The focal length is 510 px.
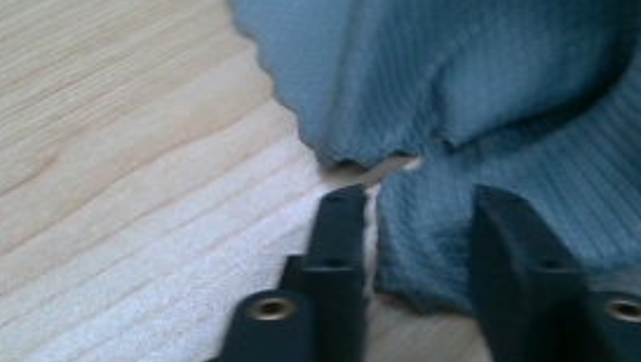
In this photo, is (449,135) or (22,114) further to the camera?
(22,114)

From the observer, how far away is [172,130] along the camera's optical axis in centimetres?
13.3

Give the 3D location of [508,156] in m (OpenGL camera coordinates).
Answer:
(0.038, 0.005, -0.100)

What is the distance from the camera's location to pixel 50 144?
133mm

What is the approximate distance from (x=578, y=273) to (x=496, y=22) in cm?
6.4

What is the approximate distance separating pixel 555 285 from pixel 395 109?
0.163 feet

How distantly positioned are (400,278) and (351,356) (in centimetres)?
2.3

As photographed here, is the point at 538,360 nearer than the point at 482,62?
Yes

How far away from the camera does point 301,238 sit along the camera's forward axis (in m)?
0.116

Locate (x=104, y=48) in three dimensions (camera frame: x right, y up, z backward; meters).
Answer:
(-0.060, 0.037, -0.148)

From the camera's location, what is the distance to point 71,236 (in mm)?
120

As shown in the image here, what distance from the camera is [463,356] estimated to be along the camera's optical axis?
0.099 metres

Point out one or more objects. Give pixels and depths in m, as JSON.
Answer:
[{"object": "cloth", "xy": [602, 71], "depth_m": 0.094}]

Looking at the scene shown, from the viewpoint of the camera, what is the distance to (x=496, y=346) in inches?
3.04

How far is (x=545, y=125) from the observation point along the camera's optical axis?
0.326ft

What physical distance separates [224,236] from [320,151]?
0.029m

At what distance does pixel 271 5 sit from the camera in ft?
0.492

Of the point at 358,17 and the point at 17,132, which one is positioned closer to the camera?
the point at 358,17
